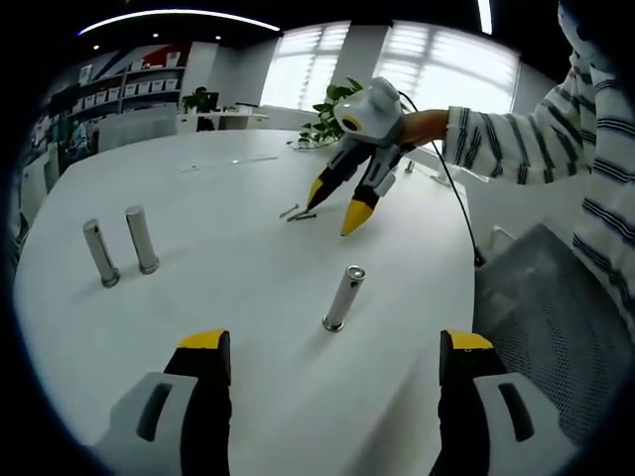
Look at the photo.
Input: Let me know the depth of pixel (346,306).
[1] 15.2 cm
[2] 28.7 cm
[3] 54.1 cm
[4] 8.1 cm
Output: 1
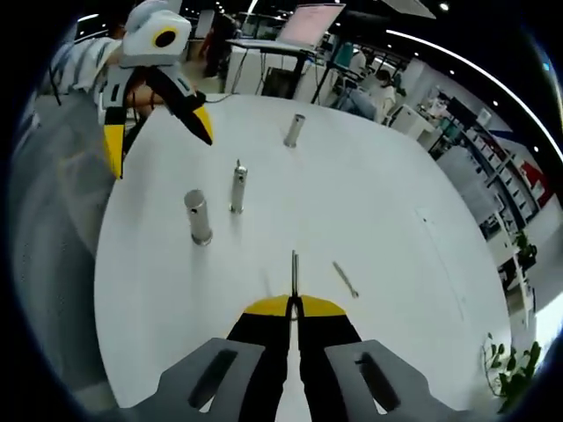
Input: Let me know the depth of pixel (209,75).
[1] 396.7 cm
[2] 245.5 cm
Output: 2
